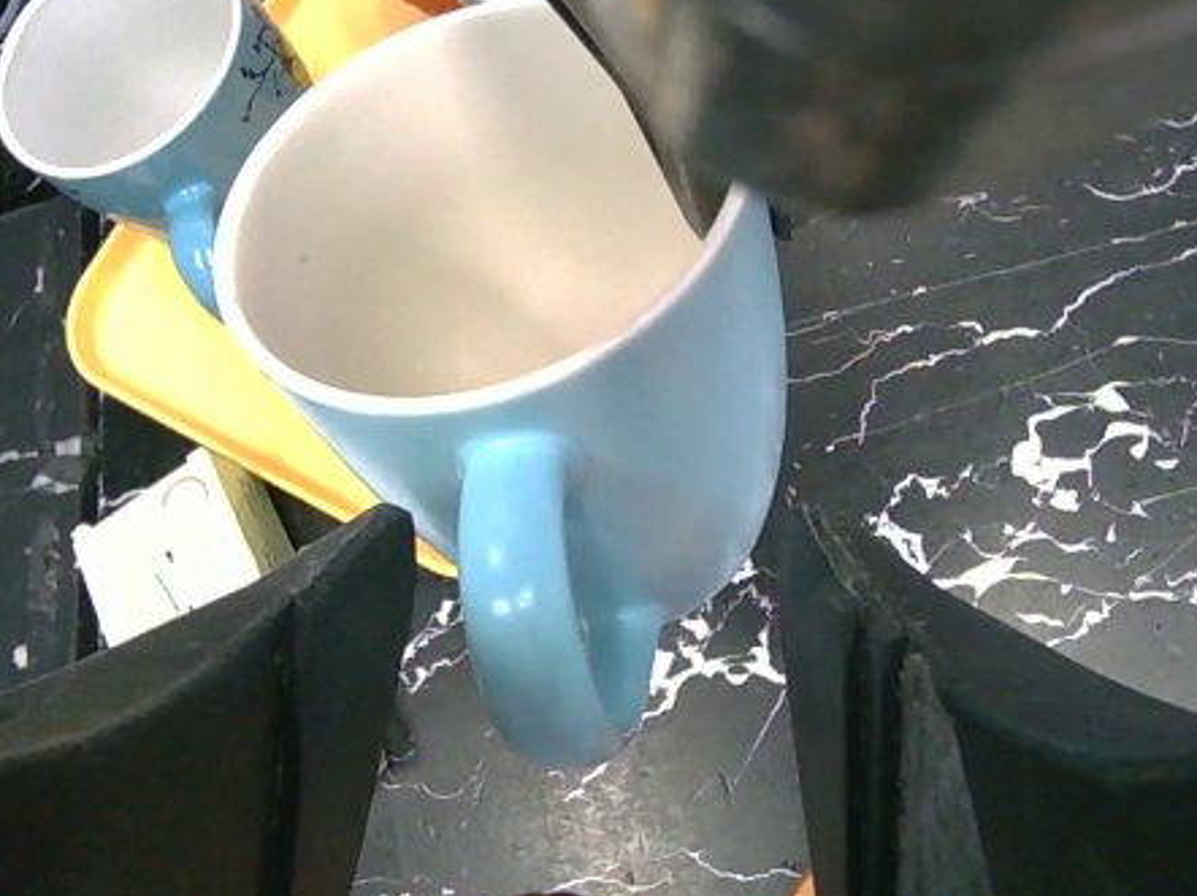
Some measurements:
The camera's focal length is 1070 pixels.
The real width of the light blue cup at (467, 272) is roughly 67 millimeters.
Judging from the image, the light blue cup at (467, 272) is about 111 millimeters long.
